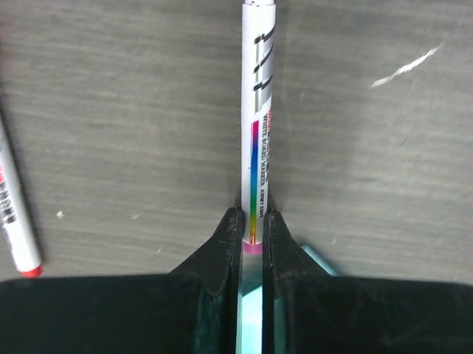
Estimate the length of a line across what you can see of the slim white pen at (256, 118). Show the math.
True span ≈ 1.0 cm
Edges: (241, 118), (270, 119)
Span in the image = sqrt((270 - 241)^2 + (119 - 118)^2) = 29 px
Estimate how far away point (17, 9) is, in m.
0.115
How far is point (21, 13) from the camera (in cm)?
11.6
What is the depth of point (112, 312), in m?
0.032
